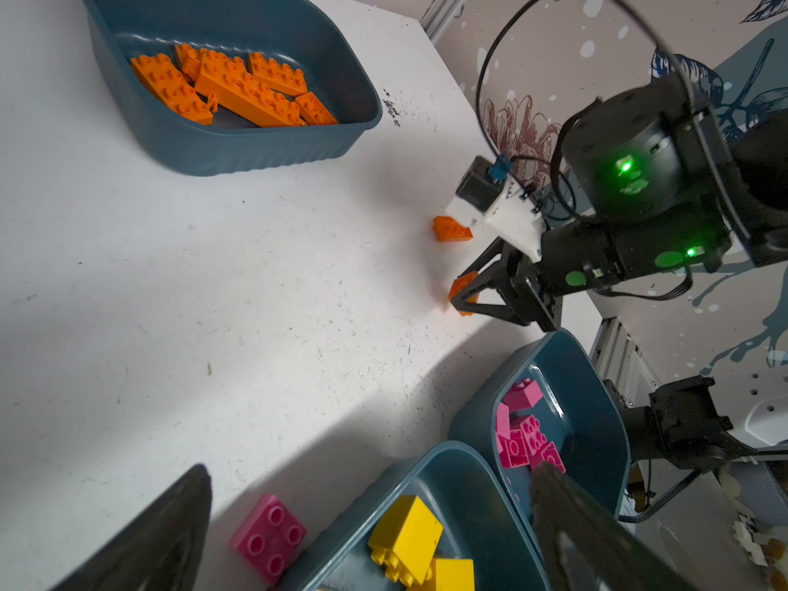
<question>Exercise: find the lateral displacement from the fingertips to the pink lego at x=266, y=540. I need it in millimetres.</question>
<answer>60 mm to the left</answer>
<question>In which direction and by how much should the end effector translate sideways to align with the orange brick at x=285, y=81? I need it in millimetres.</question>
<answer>90 mm to the left</answer>
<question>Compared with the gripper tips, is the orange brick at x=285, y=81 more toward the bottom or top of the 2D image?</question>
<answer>top</answer>
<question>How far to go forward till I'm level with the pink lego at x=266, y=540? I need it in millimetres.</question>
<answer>52 mm</answer>
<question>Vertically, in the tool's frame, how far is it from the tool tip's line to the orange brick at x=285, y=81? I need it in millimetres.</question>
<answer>115 mm up</answer>
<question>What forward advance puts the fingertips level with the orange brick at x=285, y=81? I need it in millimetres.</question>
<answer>368 mm</answer>
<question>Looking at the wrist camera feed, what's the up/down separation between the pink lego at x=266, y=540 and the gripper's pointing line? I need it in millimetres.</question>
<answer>124 mm down</answer>
